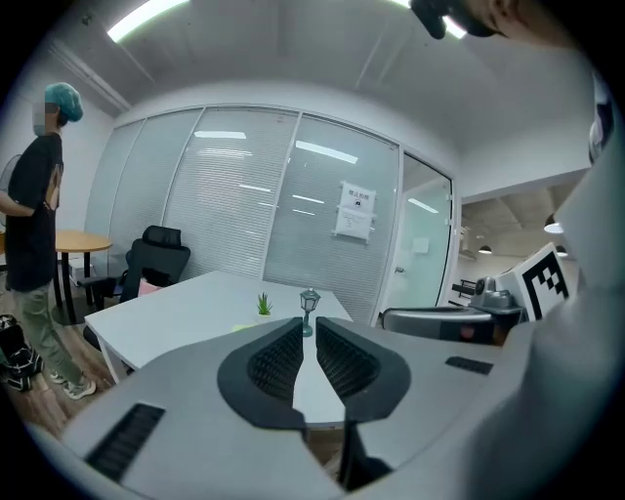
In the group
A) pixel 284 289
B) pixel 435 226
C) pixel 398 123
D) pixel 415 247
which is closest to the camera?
pixel 284 289

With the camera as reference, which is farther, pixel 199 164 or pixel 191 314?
pixel 199 164

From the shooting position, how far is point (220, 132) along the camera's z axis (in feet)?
3.541

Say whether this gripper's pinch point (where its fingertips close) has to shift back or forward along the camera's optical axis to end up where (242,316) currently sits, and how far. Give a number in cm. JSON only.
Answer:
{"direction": "forward", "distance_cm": 44.7}

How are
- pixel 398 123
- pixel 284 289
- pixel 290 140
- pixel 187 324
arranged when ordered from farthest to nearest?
pixel 398 123 → pixel 290 140 → pixel 284 289 → pixel 187 324

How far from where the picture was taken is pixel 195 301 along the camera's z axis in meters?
0.554

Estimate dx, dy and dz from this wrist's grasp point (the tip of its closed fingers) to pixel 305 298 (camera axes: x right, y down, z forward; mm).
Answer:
(-28, 141, 420)

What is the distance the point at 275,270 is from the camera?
1173mm

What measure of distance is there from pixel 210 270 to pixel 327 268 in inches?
39.15

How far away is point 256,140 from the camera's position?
112.7 cm

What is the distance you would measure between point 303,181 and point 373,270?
3.301ft

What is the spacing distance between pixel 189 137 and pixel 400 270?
3.228 m

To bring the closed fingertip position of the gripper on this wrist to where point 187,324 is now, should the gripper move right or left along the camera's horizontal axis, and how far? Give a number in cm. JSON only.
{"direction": "left", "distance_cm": 43.8}

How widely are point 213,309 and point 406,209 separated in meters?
2.605

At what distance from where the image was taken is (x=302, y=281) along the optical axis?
119.9cm

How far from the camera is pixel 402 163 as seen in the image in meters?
1.292

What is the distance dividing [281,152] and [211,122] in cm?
87.8

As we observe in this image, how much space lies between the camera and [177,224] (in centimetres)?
105.4

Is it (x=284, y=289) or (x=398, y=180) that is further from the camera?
(x=398, y=180)

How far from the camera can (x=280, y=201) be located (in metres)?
1.170

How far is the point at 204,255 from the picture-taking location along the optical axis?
109.0 centimetres

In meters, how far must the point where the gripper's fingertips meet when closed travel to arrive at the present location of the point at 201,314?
0.613

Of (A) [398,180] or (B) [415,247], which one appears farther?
(B) [415,247]

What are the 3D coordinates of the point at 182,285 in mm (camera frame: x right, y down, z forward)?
(-711, 219, 650)

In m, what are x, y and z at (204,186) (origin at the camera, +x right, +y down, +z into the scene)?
(-0.931, -0.531, 1.081)

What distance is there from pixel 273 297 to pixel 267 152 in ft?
3.869

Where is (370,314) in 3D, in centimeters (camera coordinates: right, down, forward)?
(57.7, 66.3, 128.9)
